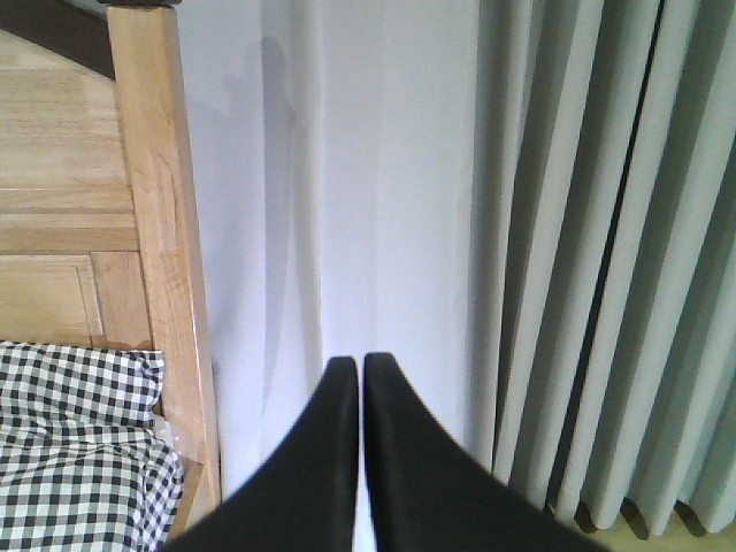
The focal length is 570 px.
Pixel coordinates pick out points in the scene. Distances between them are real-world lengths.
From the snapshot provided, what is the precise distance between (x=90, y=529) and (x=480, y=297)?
661mm

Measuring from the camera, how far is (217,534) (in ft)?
0.198

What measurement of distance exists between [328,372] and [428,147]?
731 millimetres

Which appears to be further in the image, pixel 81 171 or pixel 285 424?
pixel 285 424

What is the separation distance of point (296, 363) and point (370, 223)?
0.254 meters

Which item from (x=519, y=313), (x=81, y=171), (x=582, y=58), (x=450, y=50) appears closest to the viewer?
(x=81, y=171)

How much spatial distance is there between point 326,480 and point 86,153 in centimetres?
71.7

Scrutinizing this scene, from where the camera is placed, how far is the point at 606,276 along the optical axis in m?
0.974

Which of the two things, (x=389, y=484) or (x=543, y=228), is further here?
(x=543, y=228)

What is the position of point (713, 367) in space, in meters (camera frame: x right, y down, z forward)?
(0.648, 0.210, 1.045)

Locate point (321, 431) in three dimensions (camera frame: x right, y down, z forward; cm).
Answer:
(-0.5, 2.7, 8.6)

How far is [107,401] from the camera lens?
2.466ft

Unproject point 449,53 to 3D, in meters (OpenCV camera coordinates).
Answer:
(0.125, -0.266, 0.768)

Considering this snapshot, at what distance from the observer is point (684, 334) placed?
42.49 inches

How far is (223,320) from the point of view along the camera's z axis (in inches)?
34.87

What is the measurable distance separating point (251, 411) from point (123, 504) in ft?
1.011

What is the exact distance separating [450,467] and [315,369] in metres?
0.804

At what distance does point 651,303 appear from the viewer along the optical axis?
39.99 inches

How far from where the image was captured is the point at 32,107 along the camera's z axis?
677mm

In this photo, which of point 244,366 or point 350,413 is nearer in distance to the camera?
point 350,413

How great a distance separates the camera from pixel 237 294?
34.82 inches

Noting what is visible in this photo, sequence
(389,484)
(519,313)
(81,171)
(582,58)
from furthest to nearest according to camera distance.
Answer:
(519,313)
(582,58)
(81,171)
(389,484)

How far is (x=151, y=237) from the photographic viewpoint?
2.376 ft
